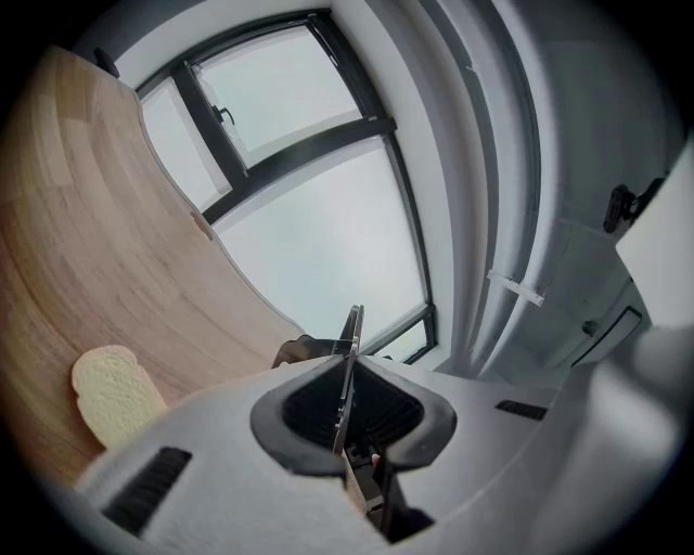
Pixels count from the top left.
Q: Determine whether the spot at [324, 236] is located at a distance greater than 45 centimeters from the camera. Answer yes or no.
A: Yes.
Q: Determine whether the spot at [365, 246] is located at a distance greater than 80 centimeters from the camera. Answer yes or no.
A: Yes.
Q: Determine whether the spot at [470, 334] is located at a distance greater than 100 centimeters from the camera. Answer yes or no.
A: Yes.
Q: Determine whether the spot at [283, 299] is located at a distance greater than 49 centimeters from the camera. Answer yes or no.
A: Yes.
